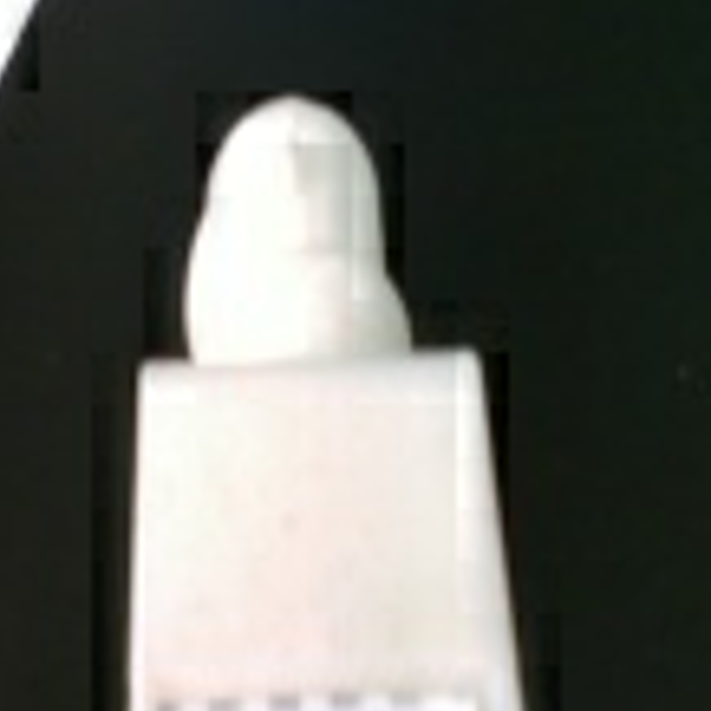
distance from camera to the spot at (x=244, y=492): 8.0 centimetres
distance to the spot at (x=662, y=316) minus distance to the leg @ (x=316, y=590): 6.2 centimetres
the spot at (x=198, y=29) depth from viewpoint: 15.1 centimetres
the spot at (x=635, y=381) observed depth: 13.5 centimetres
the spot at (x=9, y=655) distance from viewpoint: 11.0 centimetres
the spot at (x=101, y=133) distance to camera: 14.1 centimetres
